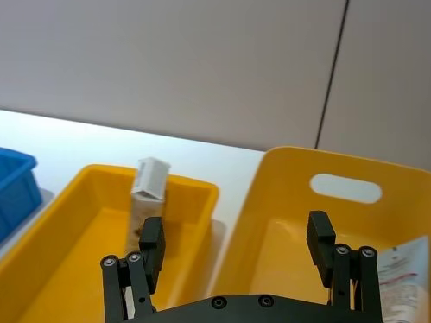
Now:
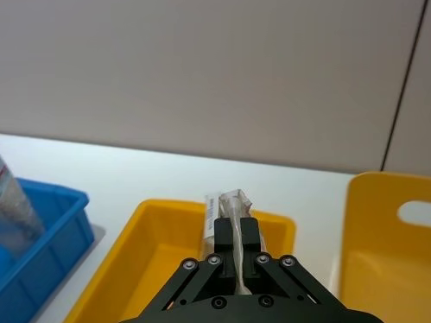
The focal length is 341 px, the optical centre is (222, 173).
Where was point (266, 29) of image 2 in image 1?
[209, 16]
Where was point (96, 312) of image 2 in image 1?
[32, 258]
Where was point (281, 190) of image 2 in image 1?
[221, 166]
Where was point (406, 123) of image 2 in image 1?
[333, 109]
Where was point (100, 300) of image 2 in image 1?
[37, 247]
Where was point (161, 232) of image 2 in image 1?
[103, 196]
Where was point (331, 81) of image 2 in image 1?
[267, 67]
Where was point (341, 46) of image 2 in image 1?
[275, 35]
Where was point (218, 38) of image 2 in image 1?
[167, 21]
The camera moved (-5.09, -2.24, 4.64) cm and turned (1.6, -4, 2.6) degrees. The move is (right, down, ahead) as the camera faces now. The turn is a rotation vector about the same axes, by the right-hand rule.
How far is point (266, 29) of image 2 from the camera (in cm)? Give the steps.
In image 1: (209, 16)
Lens distortion: small
Without the rotation = (209, 16) rotated by (-1.6, 4, -2.6) degrees = (226, 28)
Parallax in x = 226 - 266 = -40 px
Pixels from centre = 226 - 222 = 4 px
Depth = (focal length × move right - pixels from centre × move ahead) / parallax = (341 × (-5.09) - 4 × 4.64) / (-40) = (-1735.69 - 18.56) / (-40) = -1754.25 / (-40) = 43.9 cm
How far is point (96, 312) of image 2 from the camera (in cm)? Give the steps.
In image 1: (32, 258)
Lens distortion: small
Without the rotation = (32, 258) rotated by (-1.6, 4, -2.6) degrees = (65, 273)
Parallax in y = 273 - 312 = -39 px
Pixels from centre = 273 - 173 = 100 px
Depth = (focal length × move down - pixels from centre × move ahead) / parallax = (341 × (-2.24) - 100 × 4.64) / (-39) = (-763.84 - 464) / (-39) = -1227.84 / (-39) = 31.5 cm
